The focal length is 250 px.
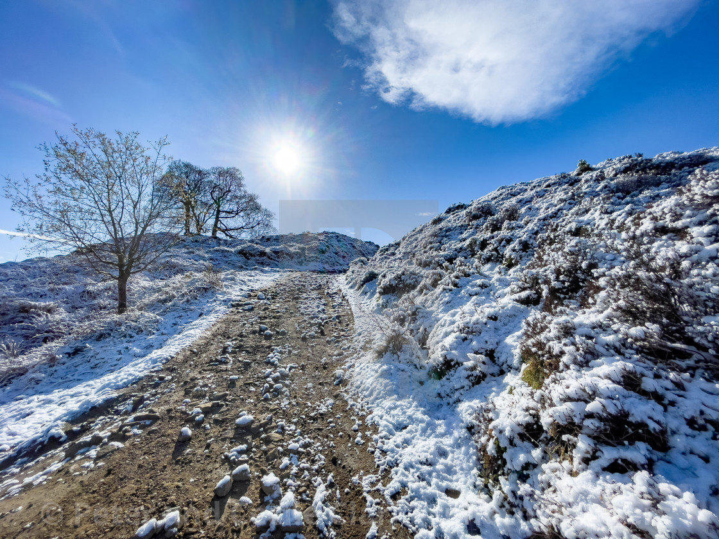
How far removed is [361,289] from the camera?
1555 cm

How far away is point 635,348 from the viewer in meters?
3.90

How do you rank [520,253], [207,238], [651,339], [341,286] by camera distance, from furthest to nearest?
[207,238]
[341,286]
[520,253]
[651,339]

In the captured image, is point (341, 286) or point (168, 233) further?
point (341, 286)

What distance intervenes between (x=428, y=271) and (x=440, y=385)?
6.35 m

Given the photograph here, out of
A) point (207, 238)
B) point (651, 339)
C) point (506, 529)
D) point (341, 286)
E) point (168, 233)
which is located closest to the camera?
point (506, 529)

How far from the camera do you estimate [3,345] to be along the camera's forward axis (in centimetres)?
786

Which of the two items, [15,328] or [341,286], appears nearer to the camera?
[15,328]

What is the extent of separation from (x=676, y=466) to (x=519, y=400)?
1.80m

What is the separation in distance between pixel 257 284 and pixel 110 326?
8104mm

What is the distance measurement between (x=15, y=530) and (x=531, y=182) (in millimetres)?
22156

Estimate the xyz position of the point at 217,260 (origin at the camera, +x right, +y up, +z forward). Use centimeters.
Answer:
(-1373, 90, 2425)

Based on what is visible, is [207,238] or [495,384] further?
[207,238]

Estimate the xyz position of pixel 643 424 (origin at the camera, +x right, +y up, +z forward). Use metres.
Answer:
(3.49, -1.91, 3.07)

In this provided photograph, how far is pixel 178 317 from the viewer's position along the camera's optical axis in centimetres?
1080

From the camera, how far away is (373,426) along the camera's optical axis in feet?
17.9

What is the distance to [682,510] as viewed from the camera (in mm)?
2299

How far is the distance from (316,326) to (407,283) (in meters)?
4.59

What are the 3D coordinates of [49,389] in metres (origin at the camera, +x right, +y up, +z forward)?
(-8.05, -3.12, 6.48)

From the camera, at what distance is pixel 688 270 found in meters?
4.43

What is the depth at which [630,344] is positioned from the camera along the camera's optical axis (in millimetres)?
3959

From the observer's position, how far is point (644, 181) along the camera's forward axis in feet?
27.9

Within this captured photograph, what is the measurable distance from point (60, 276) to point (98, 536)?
1841cm
